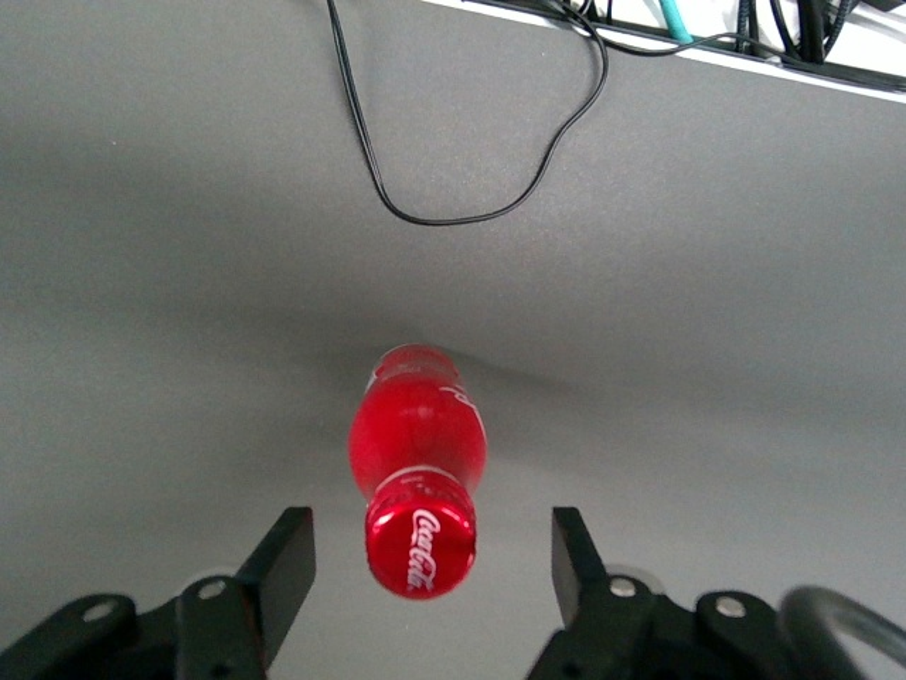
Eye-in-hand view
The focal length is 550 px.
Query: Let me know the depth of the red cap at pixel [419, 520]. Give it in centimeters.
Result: 12.9 centimeters
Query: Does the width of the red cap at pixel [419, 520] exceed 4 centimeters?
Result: Nope
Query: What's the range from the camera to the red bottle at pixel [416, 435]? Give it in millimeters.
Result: 190 millimeters
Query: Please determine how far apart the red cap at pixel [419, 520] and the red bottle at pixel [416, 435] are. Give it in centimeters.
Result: 6.2 centimeters
